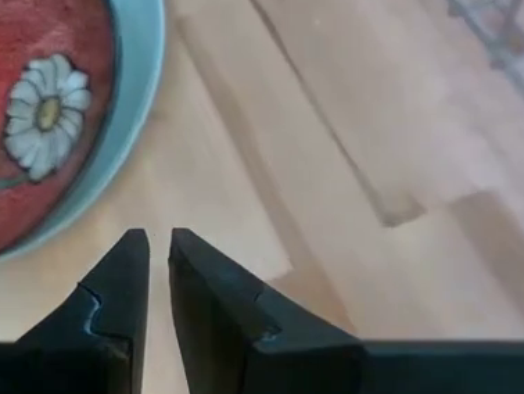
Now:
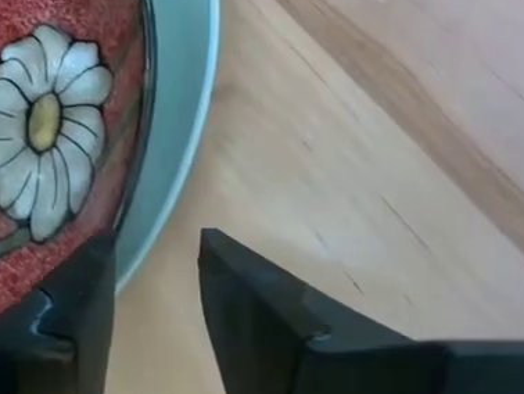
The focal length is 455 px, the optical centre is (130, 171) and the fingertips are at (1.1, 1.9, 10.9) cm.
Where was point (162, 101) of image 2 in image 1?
[118, 115]
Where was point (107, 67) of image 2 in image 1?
[91, 91]
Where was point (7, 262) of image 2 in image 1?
[12, 191]
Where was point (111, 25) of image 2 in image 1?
[97, 67]
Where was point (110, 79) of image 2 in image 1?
[91, 99]
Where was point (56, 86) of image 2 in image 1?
[59, 94]
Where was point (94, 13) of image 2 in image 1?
[89, 56]
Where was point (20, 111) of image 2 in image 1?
[34, 103]
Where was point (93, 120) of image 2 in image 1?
[77, 119]
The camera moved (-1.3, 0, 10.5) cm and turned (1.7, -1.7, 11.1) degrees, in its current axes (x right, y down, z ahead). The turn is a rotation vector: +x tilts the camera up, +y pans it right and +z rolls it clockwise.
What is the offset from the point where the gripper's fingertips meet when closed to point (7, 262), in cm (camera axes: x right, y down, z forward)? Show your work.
In image 1: (12, 191)
Lens distortion: small
With the camera's turn undone = (12, 191) rotated by (-1.7, 1.7, -11.1) degrees = (33, 225)
Parallax in y = 225 - 262 = -37 px
Pixels from centre = 225 - 171 = 54 px
Depth = (focal length * move down - pixels from centre * move ahead) / parallax = (455 * 0 - 54 * 10.5) / (-37) = (0 - 567) / (-37) = -567 / (-37) = 15.3 cm
Right of the camera = (x - centre x) * depth / focal length = (7 - 130) * 15.3 / 455 = -4.1 cm
Down from the camera = (y - centre y) * depth / focal length = (262 - 171) * 15.3 / 455 = 3.1 cm
From the fingertips = (right, down, depth) - fingertips = (-4.1, 3.1, 15.3) - (1.1, 1.9, 10.9) = (-5.2, 1.2, 4.4) cm
If I closed now, would that point be between the fingertips? no
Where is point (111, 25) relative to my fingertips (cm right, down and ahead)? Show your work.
In image 1: (97, 67)
Lens distortion: small
With the camera's turn undone = (97, 67) rotated by (-1.7, 1.7, -11.1) degrees = (93, 88)
Parallax in y = 88 - 25 = 63 px
Pixels from centre = 88 - 171 = -83 px
Depth = (focal length * move down - pixels from centre * move ahead) / parallax = (455 * 0 - (-83) * 10.5) / 63 = (0 - (-871.5)) / 63 = 871.5 / 63 = 13.8 cm
Right of the camera = (x - centre x) * depth / focal length = (111 - 130) * 13.8 / 455 = -0.6 cm
Down from the camera = (y - centre y) * depth / focal length = (25 - 171) * 13.8 / 455 = -4.4 cm
From the fingertips = (right, down, depth) - fingertips = (-0.6, -4.4, 13.8) - (1.1, 1.9, 10.9) = (-1.7, -6.3, 2.9) cm
If I closed now, would that point be between the fingertips? no
